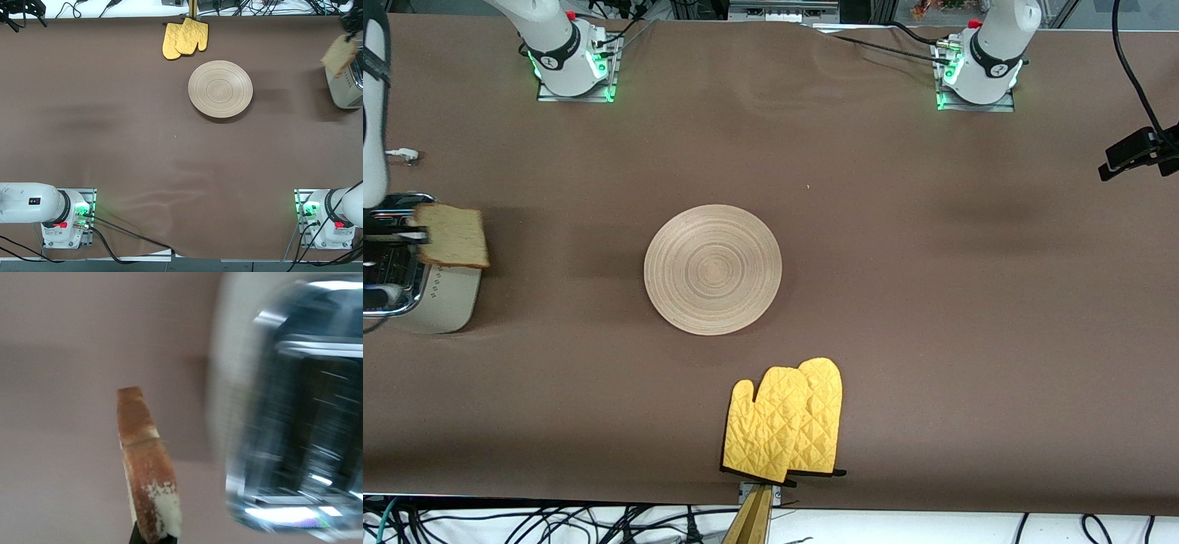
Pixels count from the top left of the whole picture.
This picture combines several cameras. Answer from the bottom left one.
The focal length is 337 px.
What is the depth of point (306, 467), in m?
0.305
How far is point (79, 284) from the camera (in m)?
0.373
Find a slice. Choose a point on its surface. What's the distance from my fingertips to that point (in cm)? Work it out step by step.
Where the fingertips would meet: at (158, 541), depth ≈ 16.4 cm
Slice: at (147, 473), depth ≈ 14.0 cm
Ahead = object depth - fingertip depth = 14.0 - 16.4 = -2.4 cm
Right of the fingertips ≈ -0.3 cm
Down from the fingertips ≈ -3.7 cm
Distance = √(ahead² + right² + down²) = √((-2.4)² + (-0.3)² + (-3.7)²) = 4.4 cm
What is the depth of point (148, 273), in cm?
37.0
